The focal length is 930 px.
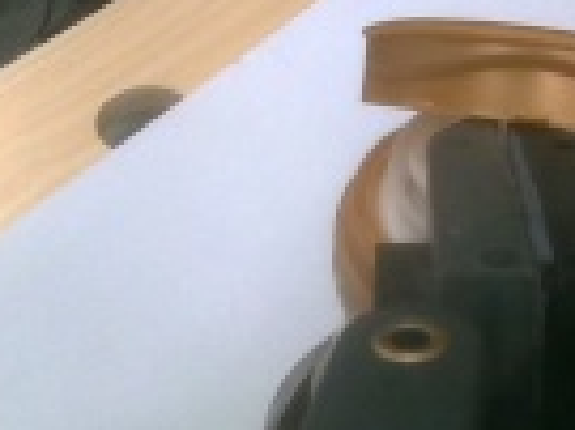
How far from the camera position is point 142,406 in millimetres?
363

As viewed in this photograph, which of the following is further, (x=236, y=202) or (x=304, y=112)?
(x=304, y=112)

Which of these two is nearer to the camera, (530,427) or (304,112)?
(530,427)

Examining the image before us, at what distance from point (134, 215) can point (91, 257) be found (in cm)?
2.7

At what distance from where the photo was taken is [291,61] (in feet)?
1.61

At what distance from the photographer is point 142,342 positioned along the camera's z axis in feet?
1.25

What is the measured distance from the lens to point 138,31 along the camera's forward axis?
1.754 feet

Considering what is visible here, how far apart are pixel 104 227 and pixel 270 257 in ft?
0.24

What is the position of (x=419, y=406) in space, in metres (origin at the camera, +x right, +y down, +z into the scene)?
(0.009, 0.013, 0.064)

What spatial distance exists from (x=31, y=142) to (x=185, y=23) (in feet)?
0.39

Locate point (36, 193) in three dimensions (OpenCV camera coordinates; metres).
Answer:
(-0.117, -0.011, 0.458)

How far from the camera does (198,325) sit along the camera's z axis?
386mm

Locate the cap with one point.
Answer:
(517,74)

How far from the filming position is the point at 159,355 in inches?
14.85

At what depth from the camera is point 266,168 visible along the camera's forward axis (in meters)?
0.44

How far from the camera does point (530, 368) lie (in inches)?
3.05

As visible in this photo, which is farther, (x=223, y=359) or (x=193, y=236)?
(x=193, y=236)

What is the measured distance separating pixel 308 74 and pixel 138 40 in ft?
0.35
